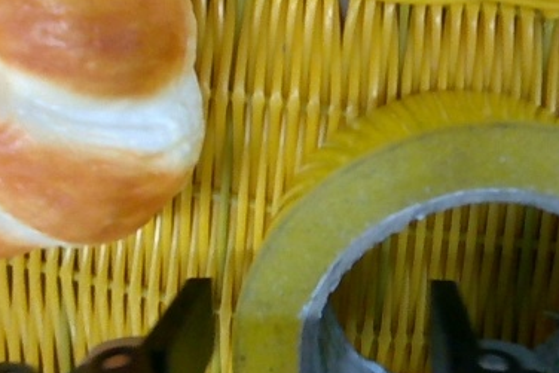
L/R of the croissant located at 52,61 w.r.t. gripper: left
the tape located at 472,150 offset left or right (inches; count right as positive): +1.3
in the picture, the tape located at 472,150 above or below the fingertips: above
